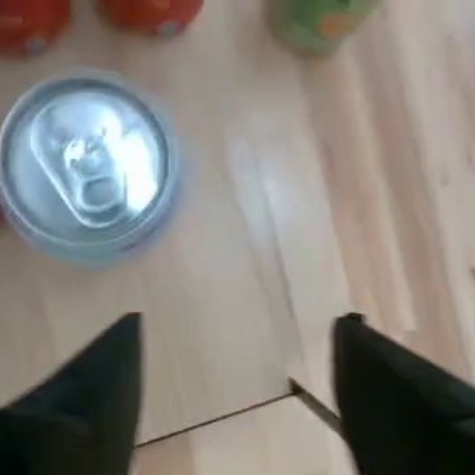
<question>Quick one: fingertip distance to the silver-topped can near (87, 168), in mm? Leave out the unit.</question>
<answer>84</answer>
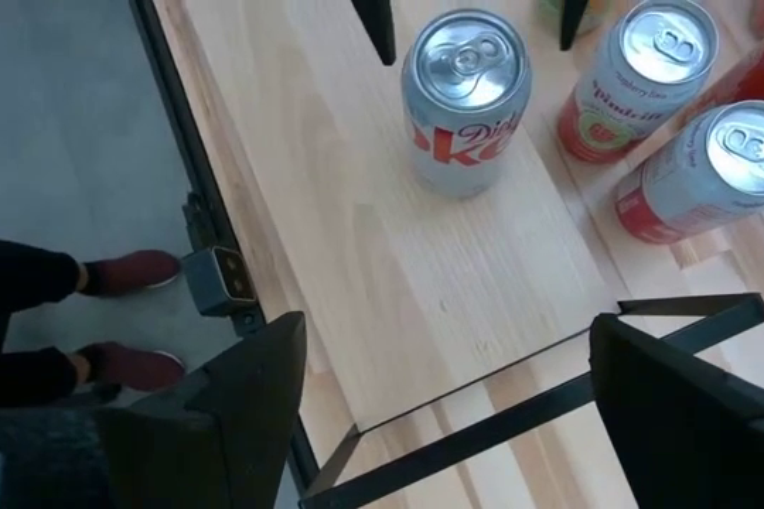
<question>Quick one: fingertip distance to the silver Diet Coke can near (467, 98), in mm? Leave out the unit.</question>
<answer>146</answer>
